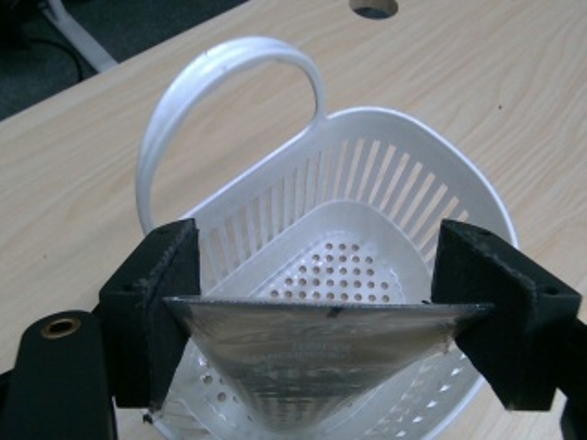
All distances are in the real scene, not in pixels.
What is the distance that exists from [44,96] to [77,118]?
105.6 cm

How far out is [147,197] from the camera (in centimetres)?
12.6

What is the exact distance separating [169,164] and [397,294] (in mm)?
183

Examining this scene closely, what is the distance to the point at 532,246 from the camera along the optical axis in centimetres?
27.2

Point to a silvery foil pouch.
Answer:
(307,365)

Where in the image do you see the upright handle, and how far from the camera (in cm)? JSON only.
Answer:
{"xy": [206, 70], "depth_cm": 11.6}

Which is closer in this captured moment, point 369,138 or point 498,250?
point 498,250

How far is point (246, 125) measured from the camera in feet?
1.03

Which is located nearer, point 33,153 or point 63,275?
point 63,275

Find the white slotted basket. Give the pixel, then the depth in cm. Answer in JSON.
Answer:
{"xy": [371, 184], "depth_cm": 22.3}

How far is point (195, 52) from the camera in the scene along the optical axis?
1.156 feet

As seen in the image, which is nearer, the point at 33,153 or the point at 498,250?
the point at 498,250

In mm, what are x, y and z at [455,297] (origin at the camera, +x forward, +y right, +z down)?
(95, 38, 19)

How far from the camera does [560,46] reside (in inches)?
15.00

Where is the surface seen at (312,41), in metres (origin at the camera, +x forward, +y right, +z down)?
(0.368, 0.018, -0.165)

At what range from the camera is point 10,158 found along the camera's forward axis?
285 mm

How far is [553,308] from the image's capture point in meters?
0.07

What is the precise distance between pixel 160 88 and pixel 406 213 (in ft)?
0.75

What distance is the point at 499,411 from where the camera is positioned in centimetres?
21.8

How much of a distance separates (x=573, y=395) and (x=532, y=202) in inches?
10.23
